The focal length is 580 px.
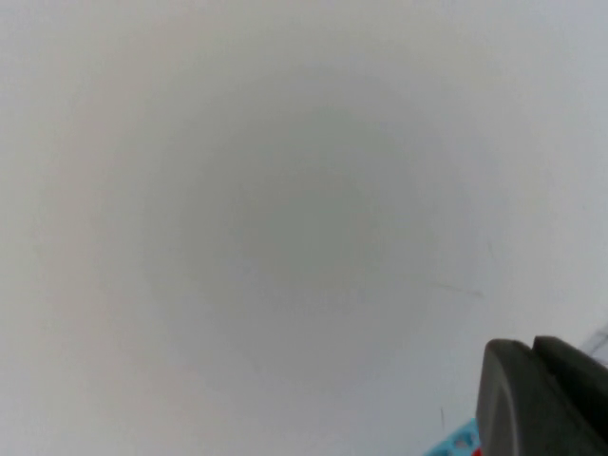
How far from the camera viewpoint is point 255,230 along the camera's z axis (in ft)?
1.81

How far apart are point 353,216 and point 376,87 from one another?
0.13 m

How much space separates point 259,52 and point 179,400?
33.1 centimetres

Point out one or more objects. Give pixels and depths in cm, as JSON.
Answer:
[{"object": "rack", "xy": [456, 443], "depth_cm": 63.4}]

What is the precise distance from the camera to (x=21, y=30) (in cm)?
45.2

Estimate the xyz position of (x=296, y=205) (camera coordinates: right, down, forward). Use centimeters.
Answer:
(-0.9, -2.8, 56.7)

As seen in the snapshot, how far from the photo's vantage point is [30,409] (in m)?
0.49

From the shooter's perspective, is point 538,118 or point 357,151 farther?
point 538,118

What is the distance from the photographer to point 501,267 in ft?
2.25

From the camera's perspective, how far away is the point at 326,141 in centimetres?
57.1

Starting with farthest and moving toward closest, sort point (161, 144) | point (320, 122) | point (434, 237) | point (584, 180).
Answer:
point (584, 180)
point (434, 237)
point (320, 122)
point (161, 144)

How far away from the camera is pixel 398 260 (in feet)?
2.05

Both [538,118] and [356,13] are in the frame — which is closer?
[356,13]

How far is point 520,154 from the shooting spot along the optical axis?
67.7 cm

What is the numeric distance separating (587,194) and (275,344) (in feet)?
1.45

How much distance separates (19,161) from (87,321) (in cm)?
14.3

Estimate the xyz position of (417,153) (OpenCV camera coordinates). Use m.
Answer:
(0.119, -0.086, 0.618)

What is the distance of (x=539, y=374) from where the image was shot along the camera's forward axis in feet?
0.31
